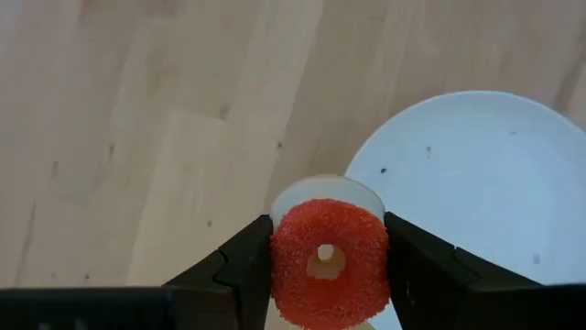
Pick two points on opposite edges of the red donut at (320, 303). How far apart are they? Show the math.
Physical span ≈ 3.3 cm
Edge pixels: (272, 265), (386, 262)
Span in pixels = √((386 - 272)² + (265 - 262)²) = 114 px
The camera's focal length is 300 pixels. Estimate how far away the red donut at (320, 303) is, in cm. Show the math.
Distance = focal length × physical span / span in pixels = 300 × 3.3 / 114 = 8.7 cm
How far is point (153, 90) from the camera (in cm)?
22.5
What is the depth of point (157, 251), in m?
0.232
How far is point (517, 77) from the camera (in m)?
0.212
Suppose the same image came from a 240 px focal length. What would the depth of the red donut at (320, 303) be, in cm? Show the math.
Distance = focal length × physical span / span in pixels = 240 × 3.3 / 114 = 6.9 cm
